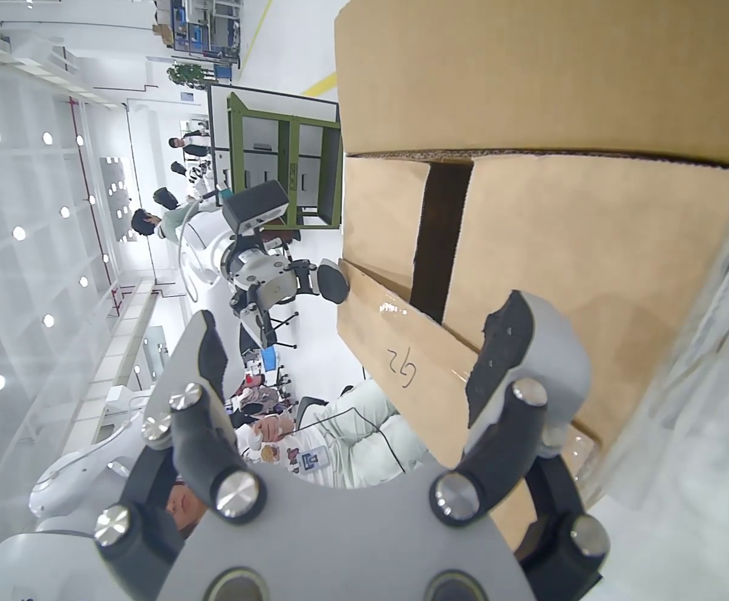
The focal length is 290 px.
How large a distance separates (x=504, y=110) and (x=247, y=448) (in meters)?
1.148

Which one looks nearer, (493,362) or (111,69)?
(493,362)

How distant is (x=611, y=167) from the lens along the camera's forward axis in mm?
106

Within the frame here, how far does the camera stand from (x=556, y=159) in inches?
4.88

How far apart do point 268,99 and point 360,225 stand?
5.839 feet

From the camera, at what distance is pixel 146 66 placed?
4.775m

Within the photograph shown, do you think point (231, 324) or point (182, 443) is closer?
point (182, 443)

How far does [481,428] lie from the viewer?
0.073 metres

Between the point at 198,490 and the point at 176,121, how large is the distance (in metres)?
7.151

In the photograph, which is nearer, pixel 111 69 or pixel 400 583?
pixel 400 583

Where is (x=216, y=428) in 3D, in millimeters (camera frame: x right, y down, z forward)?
(-39, 34, 73)

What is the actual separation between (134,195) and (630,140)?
7150 millimetres

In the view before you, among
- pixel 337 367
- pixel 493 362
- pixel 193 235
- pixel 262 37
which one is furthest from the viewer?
pixel 262 37

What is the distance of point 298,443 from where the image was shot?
100.7cm

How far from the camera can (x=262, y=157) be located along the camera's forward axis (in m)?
1.802

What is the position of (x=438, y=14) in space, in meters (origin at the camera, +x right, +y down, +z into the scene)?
(0.040, -0.157, 0.148)

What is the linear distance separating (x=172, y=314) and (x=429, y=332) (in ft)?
21.047

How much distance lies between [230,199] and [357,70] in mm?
168

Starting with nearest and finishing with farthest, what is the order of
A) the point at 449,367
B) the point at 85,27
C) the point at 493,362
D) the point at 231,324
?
the point at 493,362 → the point at 449,367 → the point at 231,324 → the point at 85,27

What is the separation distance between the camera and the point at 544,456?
0.075 meters

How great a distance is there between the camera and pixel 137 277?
17.844ft

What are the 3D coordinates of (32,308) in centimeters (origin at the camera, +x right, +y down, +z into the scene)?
(-458.1, 11.8, 355.2)

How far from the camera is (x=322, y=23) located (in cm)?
202.7
